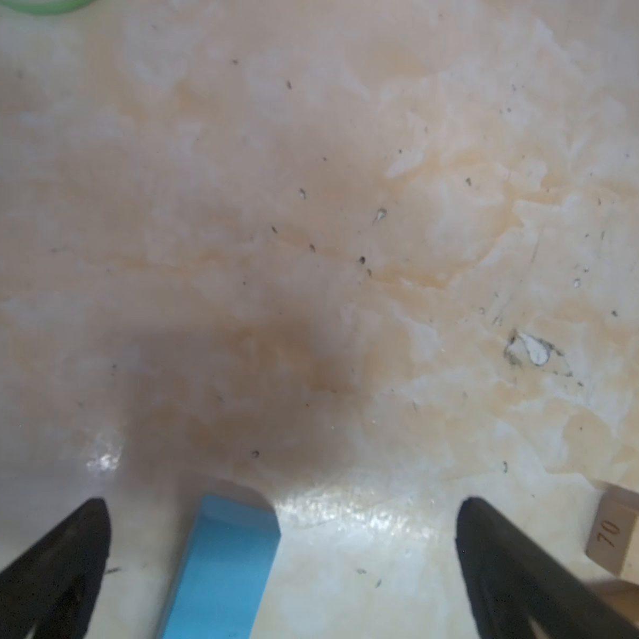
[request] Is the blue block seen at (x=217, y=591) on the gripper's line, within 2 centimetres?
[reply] no
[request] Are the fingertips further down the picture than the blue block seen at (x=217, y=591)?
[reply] no
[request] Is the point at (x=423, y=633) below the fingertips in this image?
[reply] yes
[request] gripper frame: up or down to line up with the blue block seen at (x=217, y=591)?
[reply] down
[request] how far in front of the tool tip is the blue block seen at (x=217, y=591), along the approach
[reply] approximately 5 millimetres
